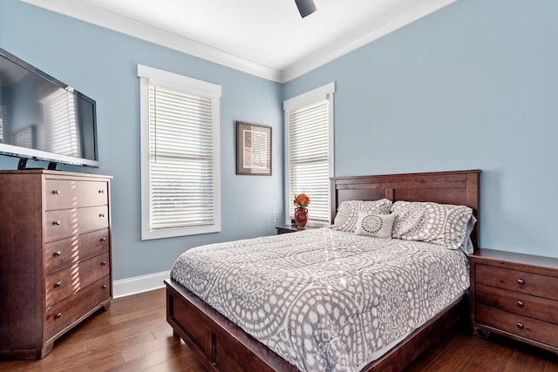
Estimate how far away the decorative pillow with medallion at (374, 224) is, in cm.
258.2
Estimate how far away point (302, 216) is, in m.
3.754
